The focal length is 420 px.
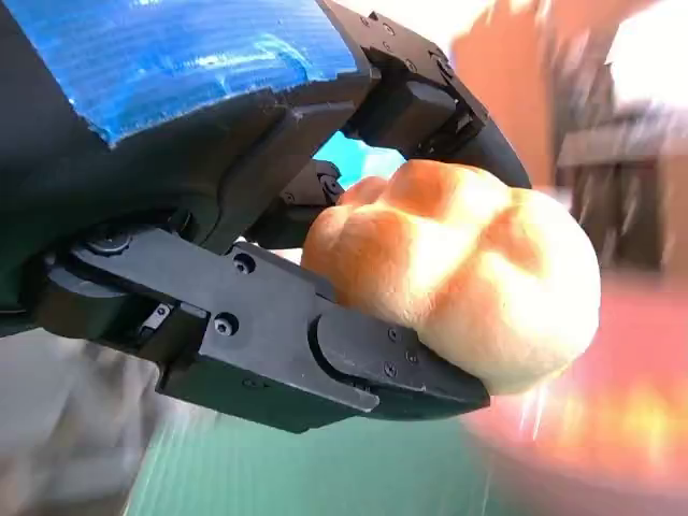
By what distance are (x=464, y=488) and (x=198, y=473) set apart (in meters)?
0.195

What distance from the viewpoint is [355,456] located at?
313mm

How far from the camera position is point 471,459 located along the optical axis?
0.959 feet

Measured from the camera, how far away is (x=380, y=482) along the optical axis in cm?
28.4

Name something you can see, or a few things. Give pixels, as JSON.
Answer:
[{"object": "roll", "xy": [462, 286]}]

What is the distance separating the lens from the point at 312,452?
32.4cm

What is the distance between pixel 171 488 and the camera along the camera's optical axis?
1.007 ft

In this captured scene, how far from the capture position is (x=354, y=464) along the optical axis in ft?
0.997

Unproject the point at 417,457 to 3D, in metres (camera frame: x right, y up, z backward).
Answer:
(0.054, -0.142, -0.302)

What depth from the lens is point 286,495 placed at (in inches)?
11.17

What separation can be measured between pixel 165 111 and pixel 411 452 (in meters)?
0.309

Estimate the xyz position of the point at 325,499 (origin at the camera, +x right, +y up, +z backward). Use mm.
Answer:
(-11, -157, -275)

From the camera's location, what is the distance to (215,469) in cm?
32.1
